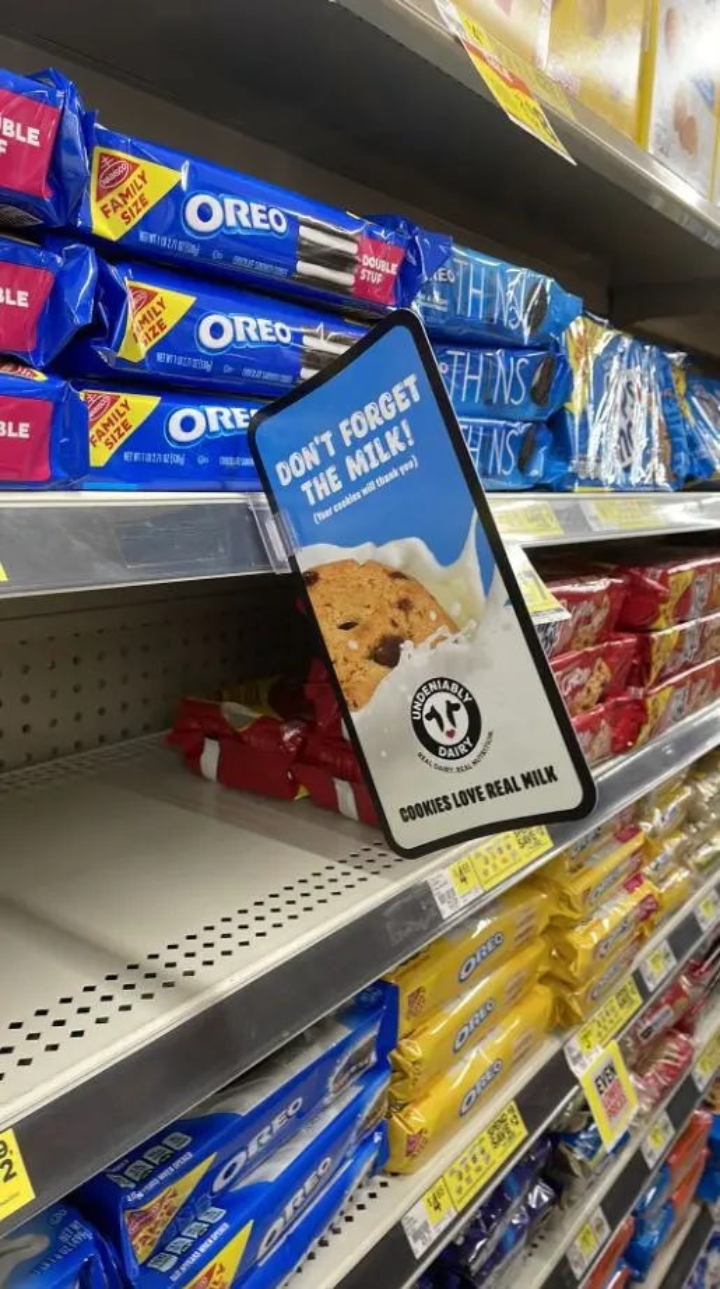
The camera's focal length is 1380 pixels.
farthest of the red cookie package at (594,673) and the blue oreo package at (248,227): the red cookie package
